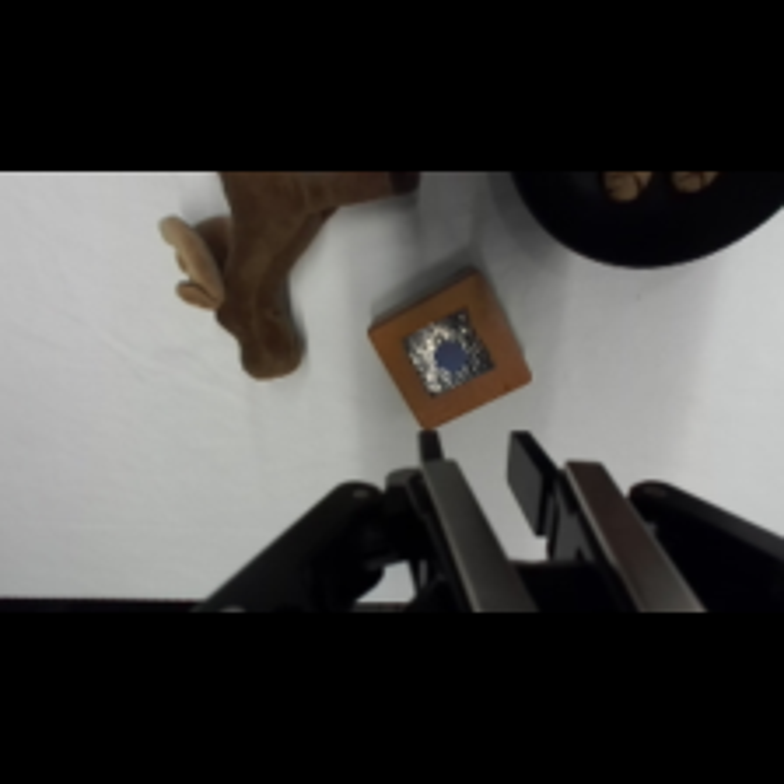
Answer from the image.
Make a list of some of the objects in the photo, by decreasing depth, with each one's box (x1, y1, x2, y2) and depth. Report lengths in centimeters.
- orange square box: [371, 270, 532, 430], 28.9 cm
- black bowl: [514, 172, 784, 270], 28.2 cm
- brown moose plush toy: [161, 172, 420, 382], 28.1 cm

